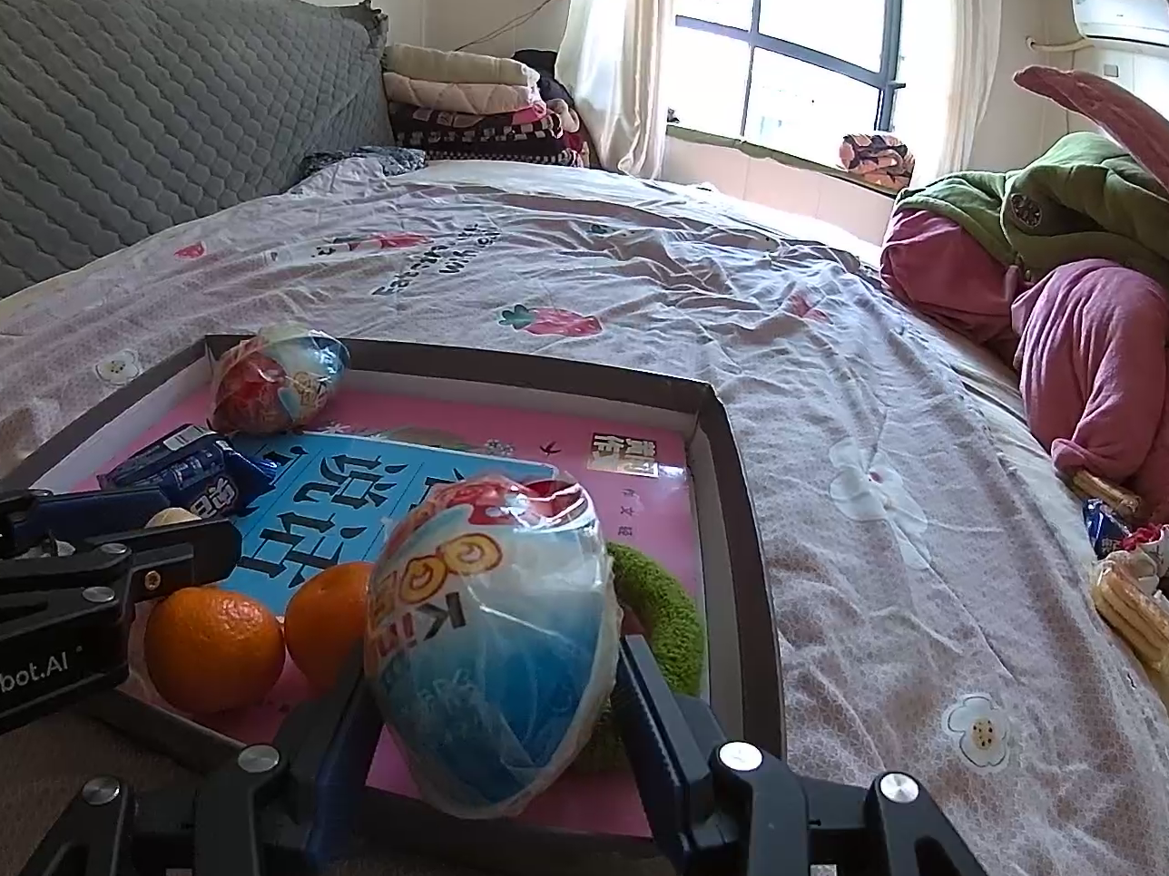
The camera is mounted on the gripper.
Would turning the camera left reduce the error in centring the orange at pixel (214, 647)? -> yes
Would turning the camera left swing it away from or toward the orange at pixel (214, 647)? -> toward
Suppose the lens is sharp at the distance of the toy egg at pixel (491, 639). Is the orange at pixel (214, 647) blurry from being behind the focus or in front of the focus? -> behind the focus
